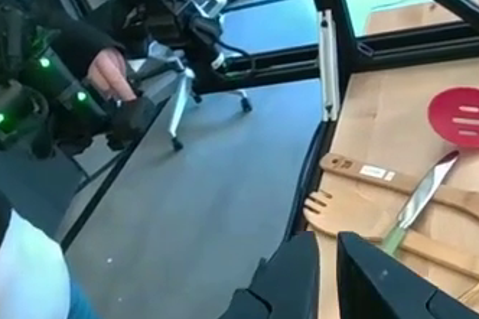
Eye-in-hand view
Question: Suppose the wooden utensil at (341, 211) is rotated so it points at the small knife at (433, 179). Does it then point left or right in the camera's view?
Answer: right

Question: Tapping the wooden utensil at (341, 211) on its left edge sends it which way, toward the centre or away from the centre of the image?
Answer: away from the centre

